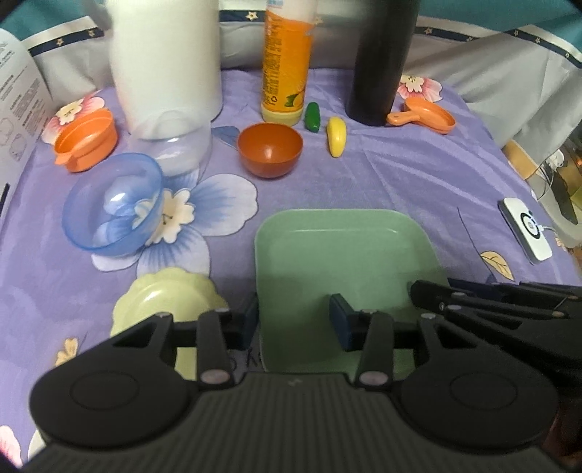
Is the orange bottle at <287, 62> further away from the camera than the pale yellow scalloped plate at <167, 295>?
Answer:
yes
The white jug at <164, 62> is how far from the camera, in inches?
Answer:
8.7 inches
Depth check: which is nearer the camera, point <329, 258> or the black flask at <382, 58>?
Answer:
point <329, 258>
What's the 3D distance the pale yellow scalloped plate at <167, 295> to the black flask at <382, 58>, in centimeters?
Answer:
34.5 centimeters
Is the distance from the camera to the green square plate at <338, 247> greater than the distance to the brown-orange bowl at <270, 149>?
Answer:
no
